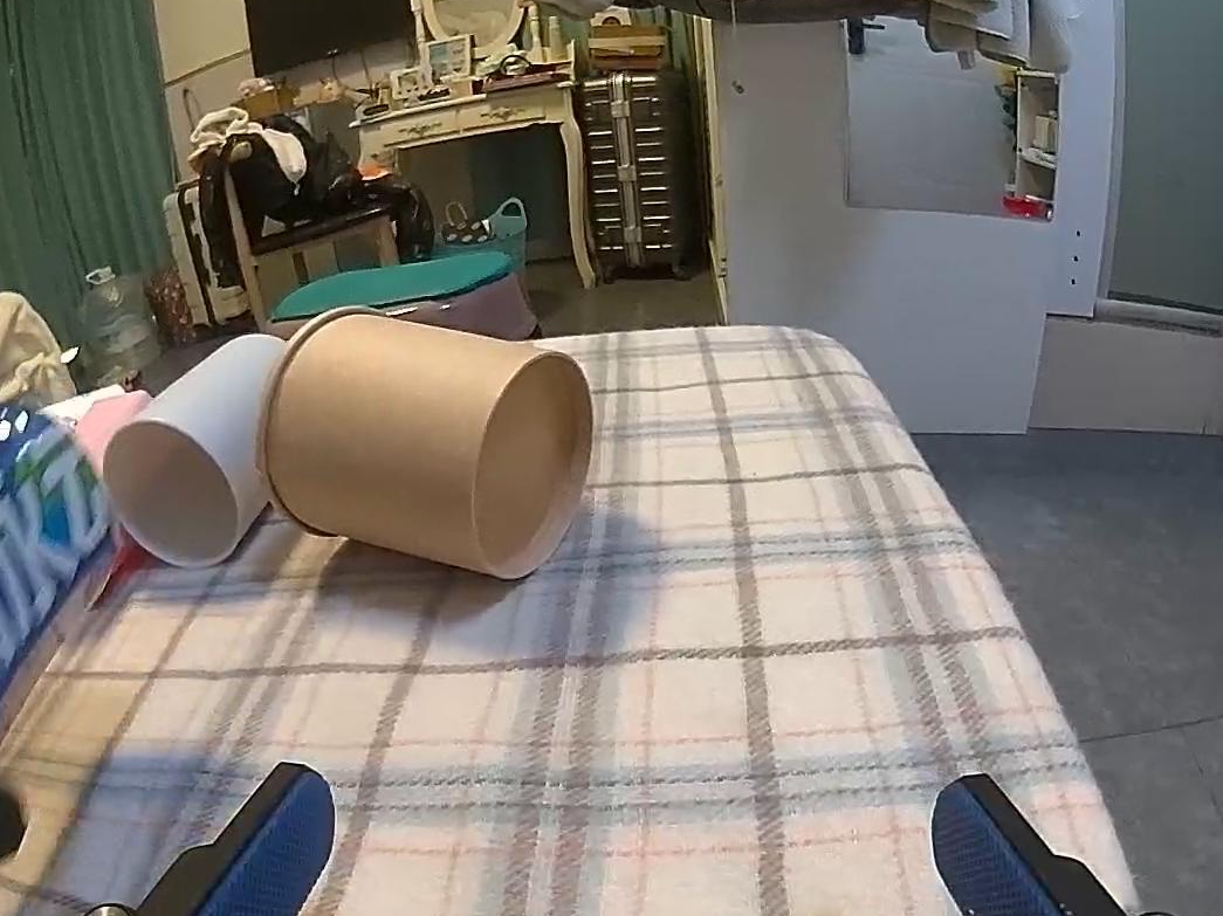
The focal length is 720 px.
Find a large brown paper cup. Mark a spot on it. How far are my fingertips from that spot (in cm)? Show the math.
Where the fingertips would meet: pixel (642, 763), depth ~ 12.9 cm
Large brown paper cup: pixel (425, 441), depth ~ 19.7 cm
Forward = object depth - fingertip depth = 19.7 - 12.9 = 6.8 cm
Right of the fingertips ~ -6.1 cm
Down from the fingertips ~ -7.1 cm
Total distance = sqrt(forward**2 + right**2 + down**2) = sqrt(6.8**2 + (-6.1)**2 + (-7.1)**2) = 11.6 cm
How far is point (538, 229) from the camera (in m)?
2.33
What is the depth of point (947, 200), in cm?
111.2
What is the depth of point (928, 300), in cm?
115.0
